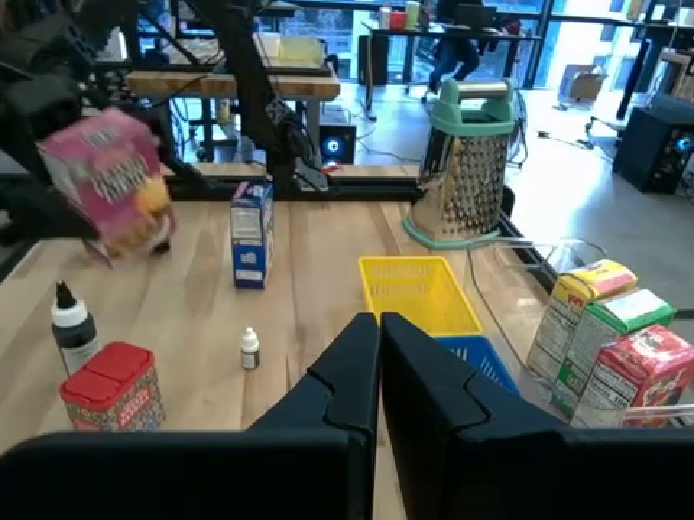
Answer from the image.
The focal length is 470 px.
- What's the camera's distance to the dark dropper bottle at (65, 331)?
- around 0.41m
- Tell me which of the carton at (107, 179) and point (561, 77) is more distant from the lens.
- point (561, 77)
- How far off is the red Smoked Paprika tin at (112, 390) from whoever took this picture?
- around 0.35m
- For my depth test, please say which of point (605, 217) and point (579, 22) is the farther object.
- point (579, 22)
- Which of point (392, 114) and point (88, 41) is at the front, depth-wise?
- point (88, 41)
- Can you see whether point (609, 204) or point (402, 227) is farther from the camera?
- point (609, 204)
